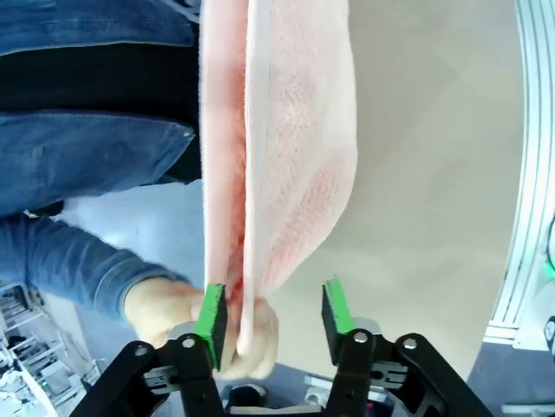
[request] What distance is the spot at (x=51, y=90) from the camera at (m)? Return JSON.
[reply] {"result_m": 0.34}
[request] What's the range from the camera to the spot at (x=82, y=350) (m)? Return JSON.
[reply] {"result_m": 3.31}
[request] How far would I have to move to get from the spot at (x=444, y=272) to the spot at (x=519, y=372) in a straight line (m)? Return JSON.
[reply] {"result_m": 1.56}
